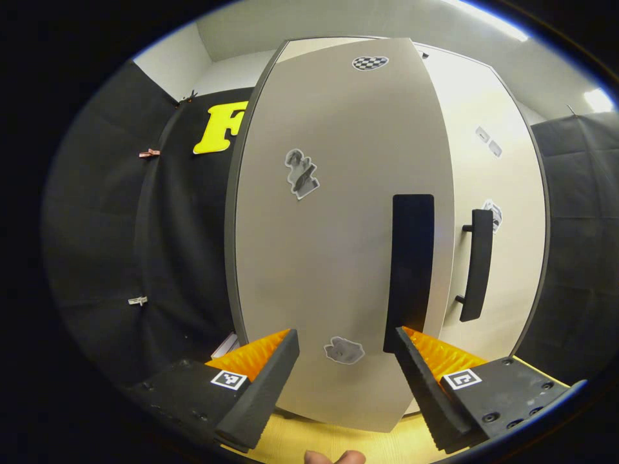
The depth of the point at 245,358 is 101 mm.
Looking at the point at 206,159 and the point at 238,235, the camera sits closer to the point at 238,235.
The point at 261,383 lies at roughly 76 mm from the camera.
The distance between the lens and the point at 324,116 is 194 mm.
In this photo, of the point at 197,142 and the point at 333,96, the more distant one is the point at 197,142.
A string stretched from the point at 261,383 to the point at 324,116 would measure 261 mm.
